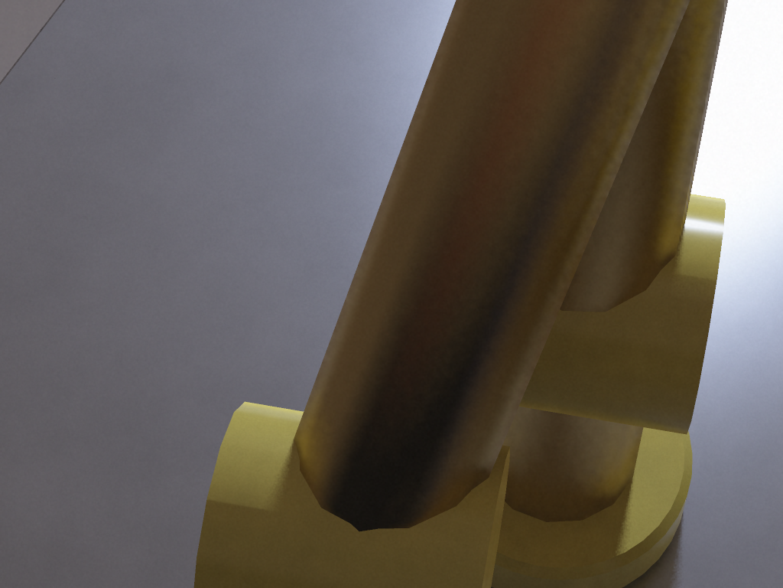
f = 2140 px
The surface at [404, 458] or the surface at [168, 230], which one's closer?
(A) the surface at [404, 458] (B) the surface at [168, 230]
(A) the surface at [404, 458]
Range to the surface at [625, 483]?
(A) 94 centimetres (B) 50 centimetres
(A) 94 centimetres
Work out how far the surface at [569, 396] is from the camera's viewpoint.
(A) 81 centimetres (B) 145 centimetres (C) 45 centimetres (D) 258 centimetres
(A) 81 centimetres
Is the surface at [530, 427] out past 40 centimetres from the camera?
(A) No (B) Yes
(B) Yes
How far do you reckon the surface at [410, 310] is from the surface at [105, 243]?
(A) 37 centimetres (B) 80 centimetres
(A) 37 centimetres
